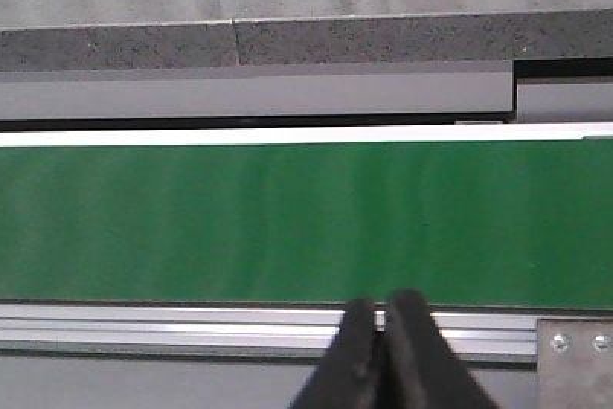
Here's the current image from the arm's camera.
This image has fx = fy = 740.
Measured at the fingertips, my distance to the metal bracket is 18.1 centimeters.
